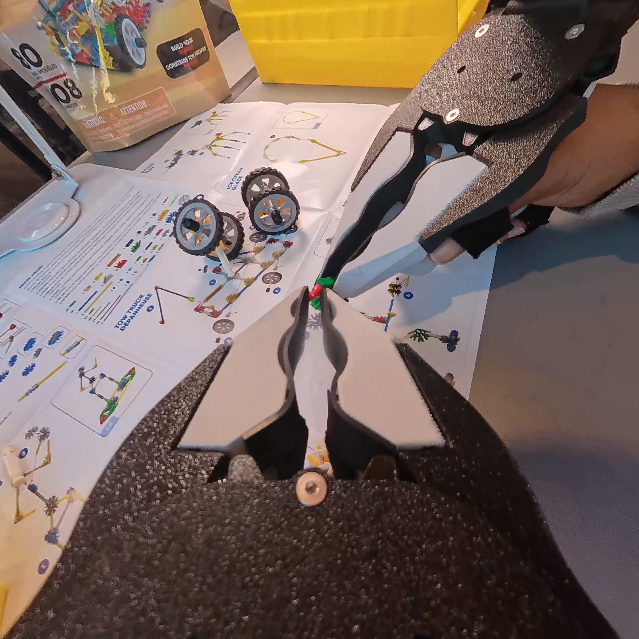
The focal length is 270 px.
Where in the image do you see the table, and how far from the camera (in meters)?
[553,345], 0.169 meters

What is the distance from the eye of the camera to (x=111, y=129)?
0.372m

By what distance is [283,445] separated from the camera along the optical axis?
7.2 centimetres

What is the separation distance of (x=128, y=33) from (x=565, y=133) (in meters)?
0.473

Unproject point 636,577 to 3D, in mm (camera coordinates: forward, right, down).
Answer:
(118, 139, 114)

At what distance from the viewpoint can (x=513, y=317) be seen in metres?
0.182

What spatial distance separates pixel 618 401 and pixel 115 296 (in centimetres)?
38.2

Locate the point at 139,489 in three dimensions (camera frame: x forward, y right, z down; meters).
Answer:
(0.055, -0.037, 0.035)

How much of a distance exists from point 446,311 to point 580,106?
0.388ft

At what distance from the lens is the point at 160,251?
0.891 feet

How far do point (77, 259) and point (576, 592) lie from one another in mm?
401

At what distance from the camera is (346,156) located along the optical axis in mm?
294

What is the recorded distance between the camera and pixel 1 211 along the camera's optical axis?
179.3 cm

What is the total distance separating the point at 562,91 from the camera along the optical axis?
101 mm

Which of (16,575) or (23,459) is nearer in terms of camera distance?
(16,575)

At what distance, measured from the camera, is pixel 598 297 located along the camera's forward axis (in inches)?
7.02

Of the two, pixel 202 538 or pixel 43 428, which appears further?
pixel 43 428

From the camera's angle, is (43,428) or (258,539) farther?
(43,428)
